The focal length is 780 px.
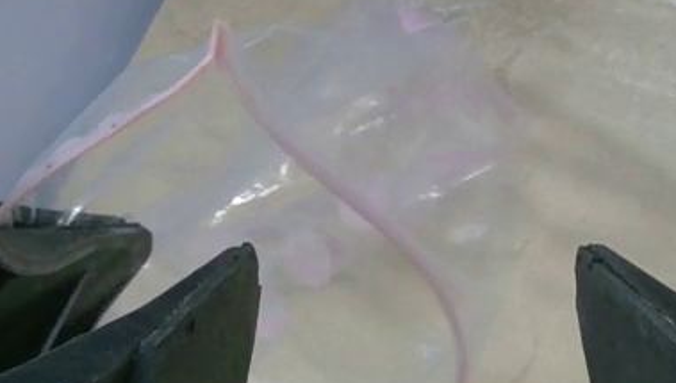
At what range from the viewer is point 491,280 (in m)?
0.41

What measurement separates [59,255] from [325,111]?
31.5cm

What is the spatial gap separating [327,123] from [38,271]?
0.32 m

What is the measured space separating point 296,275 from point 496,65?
0.17 metres

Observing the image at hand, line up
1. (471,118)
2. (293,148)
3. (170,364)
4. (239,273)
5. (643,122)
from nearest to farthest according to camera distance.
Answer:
(170,364)
(239,273)
(643,122)
(471,118)
(293,148)

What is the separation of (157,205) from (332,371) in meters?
0.19

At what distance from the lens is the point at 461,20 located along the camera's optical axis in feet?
1.50

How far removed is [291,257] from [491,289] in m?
0.13

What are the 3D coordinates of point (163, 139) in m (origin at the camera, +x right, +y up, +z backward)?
(-0.123, 0.038, -0.571)

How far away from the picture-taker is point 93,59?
0.62 meters

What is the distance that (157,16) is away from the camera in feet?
2.00

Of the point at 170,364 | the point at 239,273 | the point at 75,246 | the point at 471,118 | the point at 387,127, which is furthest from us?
the point at 387,127

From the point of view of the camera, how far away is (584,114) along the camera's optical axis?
1.319 ft

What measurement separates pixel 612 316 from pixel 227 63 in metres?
0.46

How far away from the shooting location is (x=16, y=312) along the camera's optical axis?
19.3 centimetres

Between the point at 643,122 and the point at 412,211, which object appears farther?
the point at 412,211

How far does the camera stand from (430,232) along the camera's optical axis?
17.17 inches

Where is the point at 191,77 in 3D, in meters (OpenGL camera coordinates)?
(-0.101, 0.081, -0.555)

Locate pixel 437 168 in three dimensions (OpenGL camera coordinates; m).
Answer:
(0.058, 0.013, -0.443)

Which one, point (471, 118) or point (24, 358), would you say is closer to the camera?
point (24, 358)

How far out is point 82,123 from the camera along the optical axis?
0.62 metres

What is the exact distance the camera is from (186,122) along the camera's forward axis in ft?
1.85

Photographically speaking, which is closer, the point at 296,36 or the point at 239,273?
the point at 239,273
